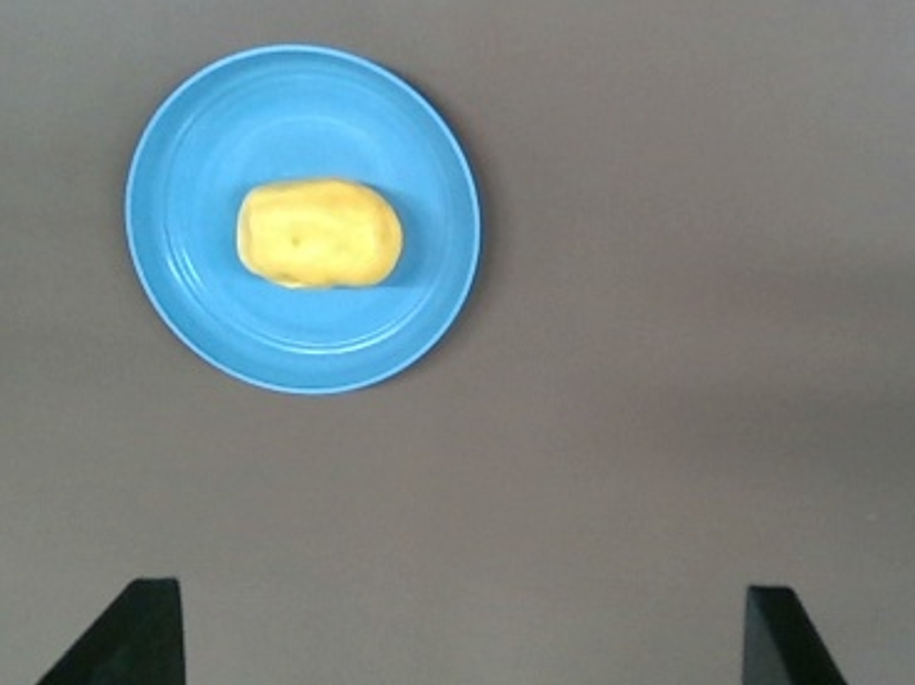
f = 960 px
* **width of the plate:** 0.20m.
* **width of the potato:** 0.06m.
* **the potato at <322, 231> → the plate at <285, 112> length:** 0.08m.
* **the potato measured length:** 0.09m.
